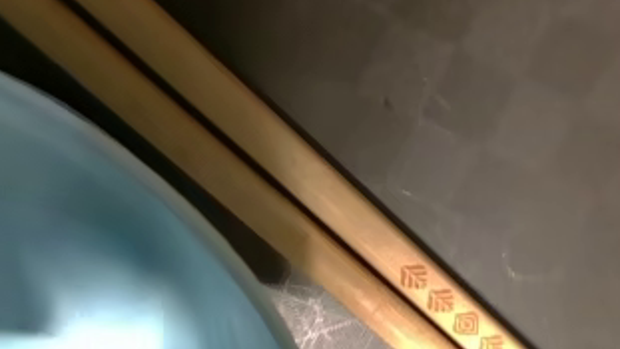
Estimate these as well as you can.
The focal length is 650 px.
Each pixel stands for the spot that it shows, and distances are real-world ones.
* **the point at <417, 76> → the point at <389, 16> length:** 1 centimetre
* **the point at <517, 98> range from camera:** 11 centimetres
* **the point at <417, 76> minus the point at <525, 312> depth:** -2 centimetres
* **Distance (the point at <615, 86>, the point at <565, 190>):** 2 centimetres
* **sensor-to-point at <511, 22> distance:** 11 centimetres
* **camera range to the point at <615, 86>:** 12 centimetres
